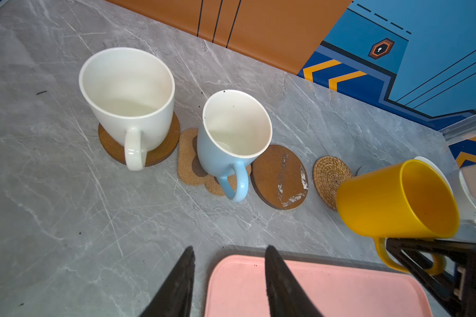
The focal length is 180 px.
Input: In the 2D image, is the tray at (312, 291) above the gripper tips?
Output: no
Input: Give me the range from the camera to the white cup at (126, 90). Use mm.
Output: 217 millimeters
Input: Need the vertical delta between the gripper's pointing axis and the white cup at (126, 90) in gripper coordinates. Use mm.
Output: 57 millimeters up
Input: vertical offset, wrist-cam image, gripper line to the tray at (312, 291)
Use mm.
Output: 194 millimeters down
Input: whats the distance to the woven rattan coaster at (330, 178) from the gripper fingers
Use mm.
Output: 322 millimeters
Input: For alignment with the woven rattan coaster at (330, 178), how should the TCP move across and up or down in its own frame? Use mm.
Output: 199 millimeters right, 107 millimeters down
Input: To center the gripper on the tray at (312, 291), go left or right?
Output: right
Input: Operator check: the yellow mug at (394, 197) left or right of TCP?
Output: right
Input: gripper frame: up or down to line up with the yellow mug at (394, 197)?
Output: down
